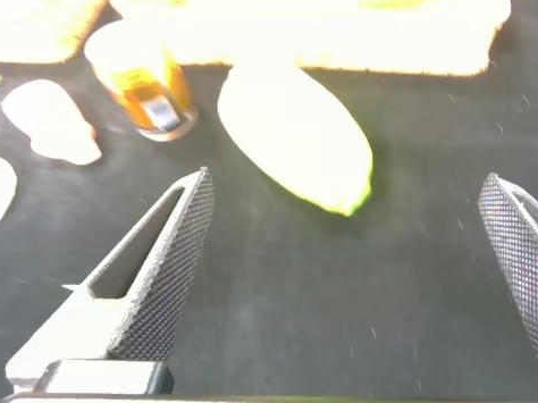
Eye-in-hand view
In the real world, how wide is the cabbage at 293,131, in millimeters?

roughly 88mm

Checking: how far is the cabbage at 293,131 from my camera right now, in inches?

roughly 11.8in

